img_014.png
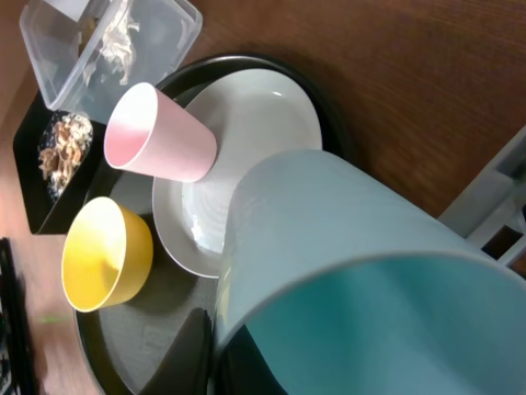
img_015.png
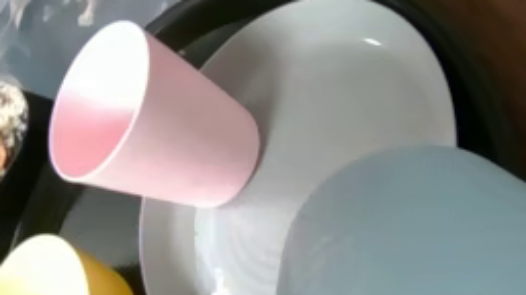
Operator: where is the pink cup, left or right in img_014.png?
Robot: left
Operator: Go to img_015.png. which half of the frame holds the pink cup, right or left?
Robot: left
